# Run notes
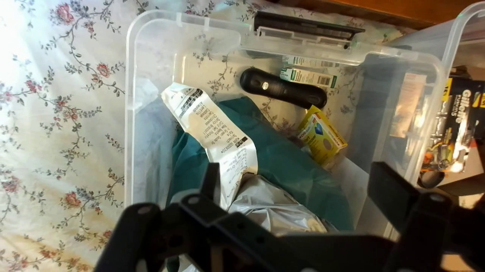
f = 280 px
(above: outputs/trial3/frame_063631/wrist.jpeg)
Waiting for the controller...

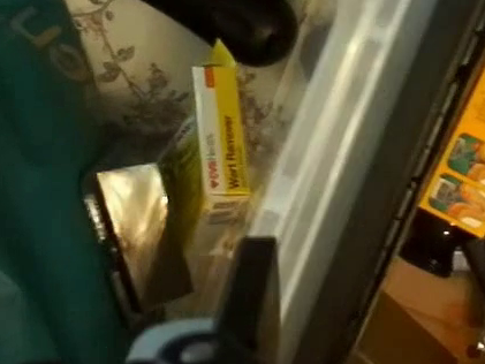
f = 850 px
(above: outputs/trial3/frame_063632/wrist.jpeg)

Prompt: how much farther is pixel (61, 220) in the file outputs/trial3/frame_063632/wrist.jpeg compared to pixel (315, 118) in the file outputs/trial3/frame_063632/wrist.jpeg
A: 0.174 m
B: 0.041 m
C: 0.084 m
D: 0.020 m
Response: A

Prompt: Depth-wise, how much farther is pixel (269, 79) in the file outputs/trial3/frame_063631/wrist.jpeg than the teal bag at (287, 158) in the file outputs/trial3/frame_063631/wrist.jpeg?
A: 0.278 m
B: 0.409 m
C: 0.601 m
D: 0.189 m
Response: D

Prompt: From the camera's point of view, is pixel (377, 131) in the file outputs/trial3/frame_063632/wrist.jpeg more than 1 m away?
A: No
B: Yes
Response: A

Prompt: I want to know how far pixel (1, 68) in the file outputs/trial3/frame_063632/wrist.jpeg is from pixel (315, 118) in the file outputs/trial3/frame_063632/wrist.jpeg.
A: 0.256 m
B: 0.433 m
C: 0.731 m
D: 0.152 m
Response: A

